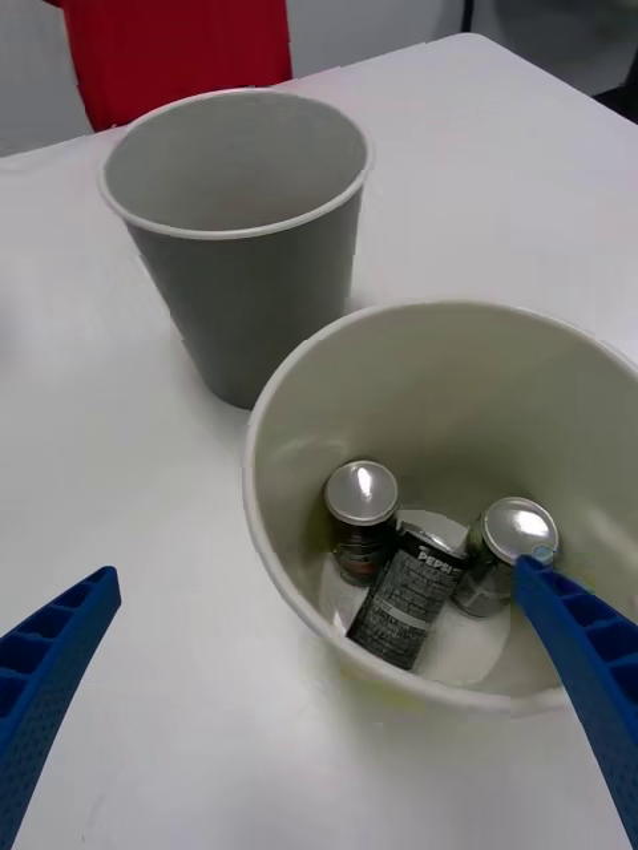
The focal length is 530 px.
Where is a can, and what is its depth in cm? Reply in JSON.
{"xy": [362, 506], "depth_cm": 34.1}
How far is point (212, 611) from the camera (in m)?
0.432
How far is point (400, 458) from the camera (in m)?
0.399
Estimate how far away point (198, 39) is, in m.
0.985
